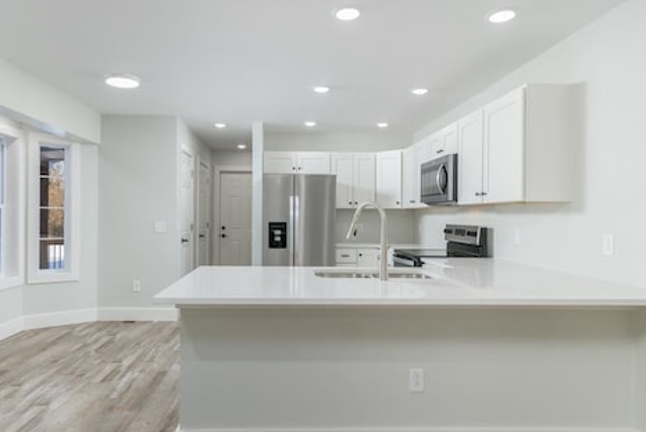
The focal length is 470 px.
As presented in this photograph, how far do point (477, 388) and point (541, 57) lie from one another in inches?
86.4

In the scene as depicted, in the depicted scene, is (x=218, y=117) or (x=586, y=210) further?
(x=218, y=117)

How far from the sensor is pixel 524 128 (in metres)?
2.85

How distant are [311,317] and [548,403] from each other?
49.3 inches

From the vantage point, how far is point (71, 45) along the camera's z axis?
293 cm

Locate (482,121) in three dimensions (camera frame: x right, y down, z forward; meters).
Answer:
(1.10, -0.66, 3.37)

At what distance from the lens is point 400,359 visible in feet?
7.68

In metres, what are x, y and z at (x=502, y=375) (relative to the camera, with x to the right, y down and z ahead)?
(0.89, 0.80, 2.38)

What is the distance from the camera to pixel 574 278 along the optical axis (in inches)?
105

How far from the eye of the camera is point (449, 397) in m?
2.36

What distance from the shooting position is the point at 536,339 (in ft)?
7.85

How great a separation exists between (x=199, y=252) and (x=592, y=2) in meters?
5.53

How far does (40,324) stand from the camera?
15.1ft

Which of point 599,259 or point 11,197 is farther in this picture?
point 11,197

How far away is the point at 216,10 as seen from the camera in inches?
97.7

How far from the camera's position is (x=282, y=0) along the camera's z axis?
239 cm

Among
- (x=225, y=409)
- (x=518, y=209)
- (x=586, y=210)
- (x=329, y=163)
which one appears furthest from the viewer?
(x=329, y=163)

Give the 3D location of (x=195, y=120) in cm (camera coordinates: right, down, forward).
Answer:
(-147, -109, 526)

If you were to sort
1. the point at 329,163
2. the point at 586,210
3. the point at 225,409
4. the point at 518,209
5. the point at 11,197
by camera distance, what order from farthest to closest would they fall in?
the point at 329,163 → the point at 11,197 → the point at 518,209 → the point at 586,210 → the point at 225,409

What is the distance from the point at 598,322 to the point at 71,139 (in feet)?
15.9

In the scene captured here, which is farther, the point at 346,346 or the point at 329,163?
the point at 329,163

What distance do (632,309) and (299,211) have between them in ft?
11.3

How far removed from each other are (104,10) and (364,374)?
2339mm
